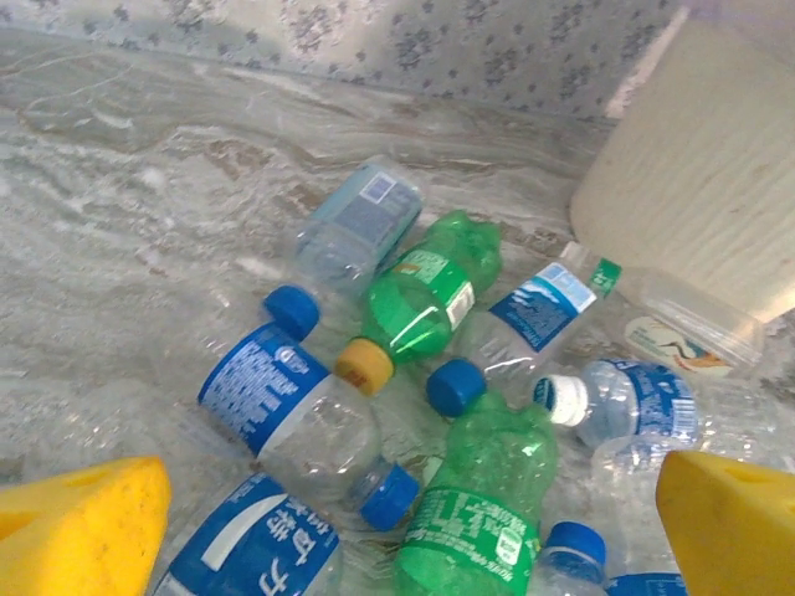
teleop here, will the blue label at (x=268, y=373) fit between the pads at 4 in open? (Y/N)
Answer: Y
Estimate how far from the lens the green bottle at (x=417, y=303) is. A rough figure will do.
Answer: I'd say 29 cm.
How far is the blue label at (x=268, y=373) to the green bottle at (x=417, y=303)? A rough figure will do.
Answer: Roughly 10 cm in a straight line.
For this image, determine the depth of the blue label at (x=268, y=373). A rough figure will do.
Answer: Close to 23 cm.
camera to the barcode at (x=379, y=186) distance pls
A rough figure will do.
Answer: 34 cm, roughly.
